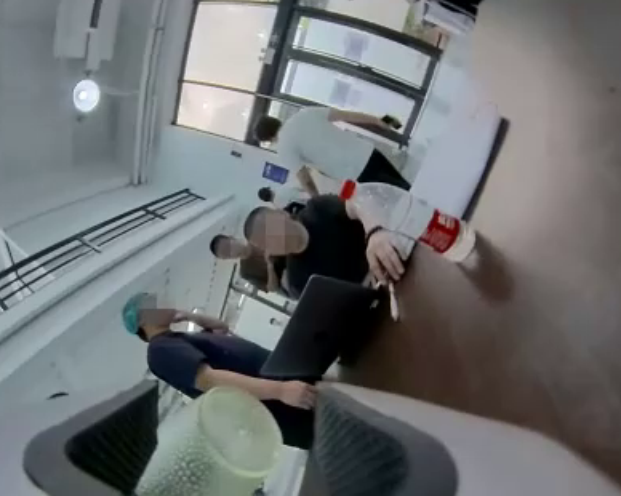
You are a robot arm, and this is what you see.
- What's the camera's distance to the spot at 229,164?
- 4.11 m.
- I'd like to know the distance between the spot at 180,282 and the spot at 125,176.
- 2.65 m.
- Which one's further back, the spot at 232,204 or the spot at 180,282?
- The spot at 232,204.
